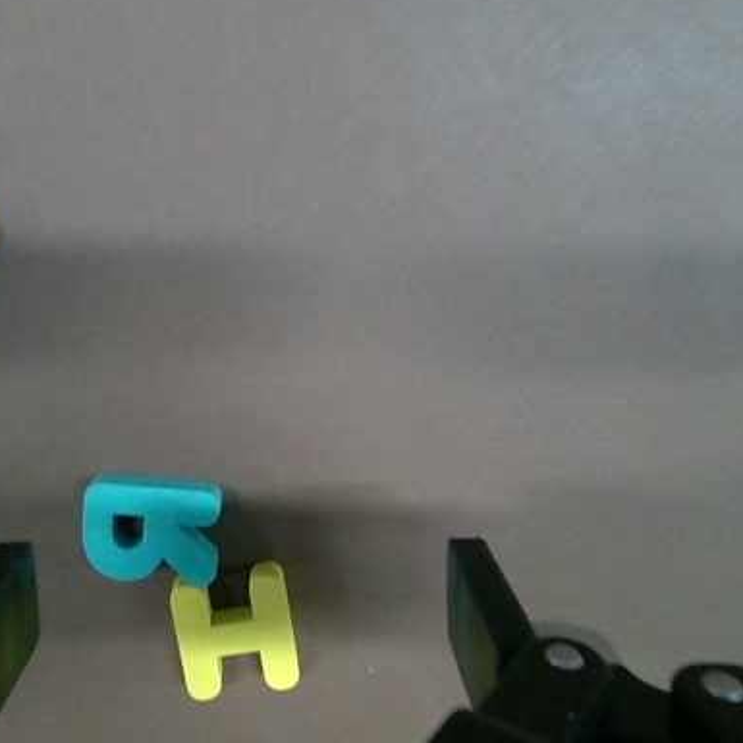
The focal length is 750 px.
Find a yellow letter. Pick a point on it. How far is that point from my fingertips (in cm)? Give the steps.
Where the fingertips would meet: pixel (243, 554), depth ~ 16.4 cm
Yellow letter: pixel (207, 635), depth ~ 18.5 cm
Ahead = object depth - fingertip depth = 18.5 - 16.4 = 2.1 cm
Right of the fingertips ~ -1.0 cm
Down from the fingertips ~ 2.8 cm
Straight-line distance = sqrt(ahead**2 + right**2 + down**2) = sqrt(2.1**2 + (-1.0)**2 + 2.8**2) = 3.6 cm
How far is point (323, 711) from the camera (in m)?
0.197
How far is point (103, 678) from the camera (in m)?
0.197
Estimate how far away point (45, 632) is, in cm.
19.6
